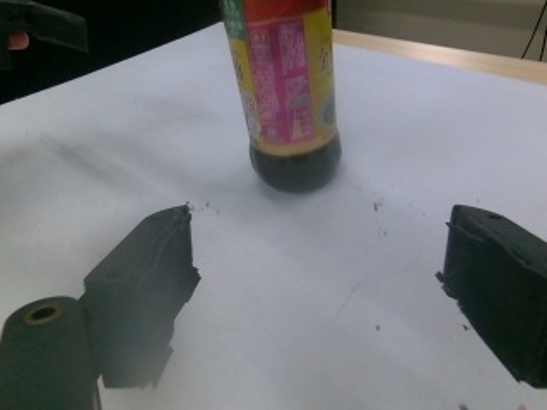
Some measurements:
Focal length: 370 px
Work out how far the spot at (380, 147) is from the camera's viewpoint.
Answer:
29.3 centimetres
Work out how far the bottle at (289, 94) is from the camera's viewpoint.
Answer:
21.2 centimetres
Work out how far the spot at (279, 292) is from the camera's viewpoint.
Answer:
20.2 centimetres
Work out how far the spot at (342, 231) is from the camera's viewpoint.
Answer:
23.0 centimetres
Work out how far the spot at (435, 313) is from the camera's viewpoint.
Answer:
17.9 centimetres
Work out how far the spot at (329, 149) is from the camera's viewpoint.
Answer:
24.4 centimetres
